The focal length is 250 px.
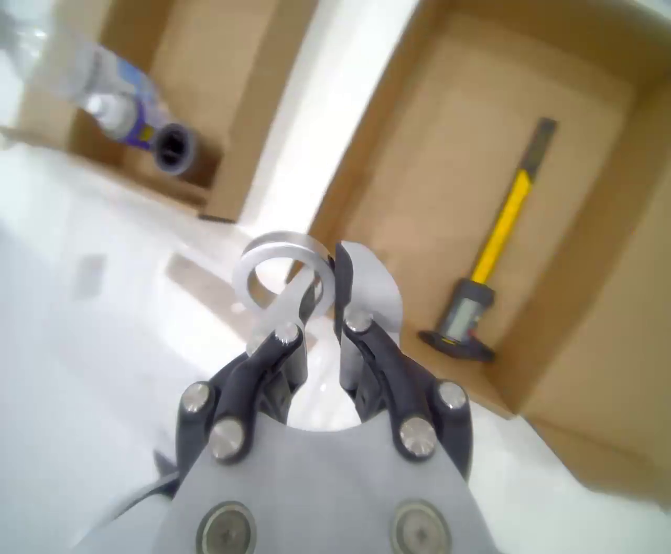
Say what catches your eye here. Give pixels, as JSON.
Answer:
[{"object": "flat silver ring", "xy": [280, 245]}]

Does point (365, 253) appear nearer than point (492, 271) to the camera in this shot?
Yes

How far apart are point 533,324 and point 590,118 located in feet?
0.643

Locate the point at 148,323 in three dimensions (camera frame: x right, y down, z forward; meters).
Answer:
(-0.250, 0.077, 0.345)

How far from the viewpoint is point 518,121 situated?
22.1cm

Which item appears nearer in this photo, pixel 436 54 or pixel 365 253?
pixel 365 253

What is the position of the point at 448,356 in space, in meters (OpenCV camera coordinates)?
(0.117, 0.086, 0.241)

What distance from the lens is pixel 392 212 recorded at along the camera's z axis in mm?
256

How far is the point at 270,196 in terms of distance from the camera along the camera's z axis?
0.945ft

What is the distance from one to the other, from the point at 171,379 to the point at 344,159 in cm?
34.3

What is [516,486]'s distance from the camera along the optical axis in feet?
0.806

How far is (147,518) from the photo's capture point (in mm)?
383

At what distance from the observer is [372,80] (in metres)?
0.252

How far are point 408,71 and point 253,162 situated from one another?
0.179 meters

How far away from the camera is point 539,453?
0.782 feet

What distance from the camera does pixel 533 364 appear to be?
0.622 feet

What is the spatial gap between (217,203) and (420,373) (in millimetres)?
239

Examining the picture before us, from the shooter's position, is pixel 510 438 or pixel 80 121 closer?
pixel 510 438
